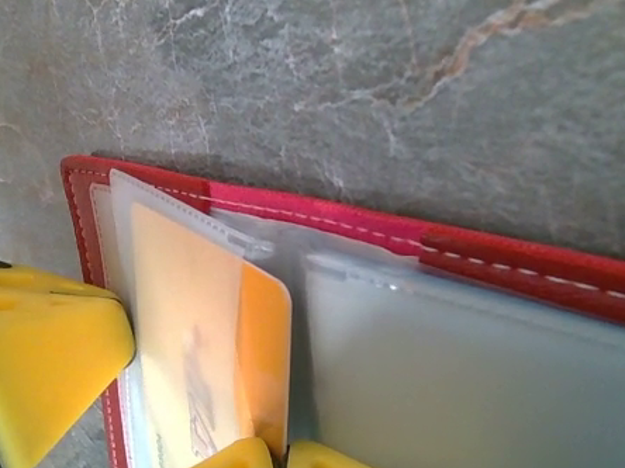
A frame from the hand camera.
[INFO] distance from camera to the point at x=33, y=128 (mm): 150
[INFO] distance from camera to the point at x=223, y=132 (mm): 96
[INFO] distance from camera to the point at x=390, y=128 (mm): 74
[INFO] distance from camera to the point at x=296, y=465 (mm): 78
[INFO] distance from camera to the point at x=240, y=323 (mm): 92
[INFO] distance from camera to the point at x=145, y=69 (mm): 106
